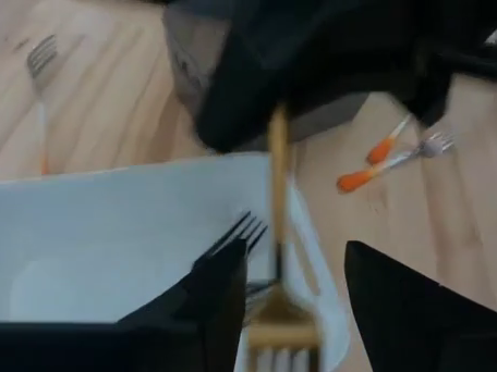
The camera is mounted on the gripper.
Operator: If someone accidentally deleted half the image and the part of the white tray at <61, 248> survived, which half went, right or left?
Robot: right
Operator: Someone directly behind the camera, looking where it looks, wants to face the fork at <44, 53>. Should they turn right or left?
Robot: left
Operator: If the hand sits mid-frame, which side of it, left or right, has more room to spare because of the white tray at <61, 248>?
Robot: right
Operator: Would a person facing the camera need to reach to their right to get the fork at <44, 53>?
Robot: yes
